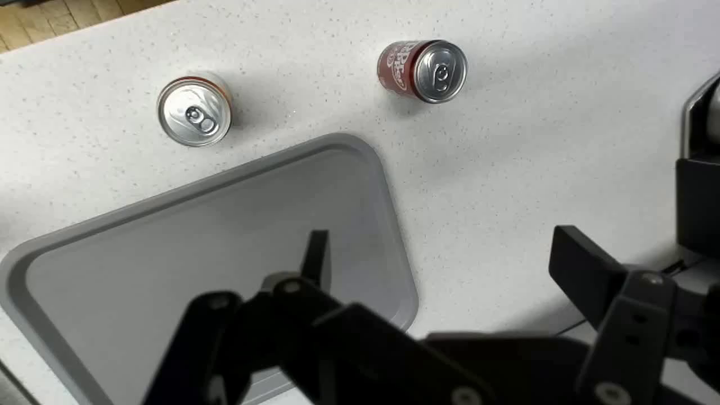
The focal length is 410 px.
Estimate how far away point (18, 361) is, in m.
0.45
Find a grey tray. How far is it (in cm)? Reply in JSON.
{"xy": [103, 280], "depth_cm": 44.1}
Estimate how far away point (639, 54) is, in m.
0.56
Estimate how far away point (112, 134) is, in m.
0.40
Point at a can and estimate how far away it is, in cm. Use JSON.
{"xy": [421, 65], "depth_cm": 36.7}
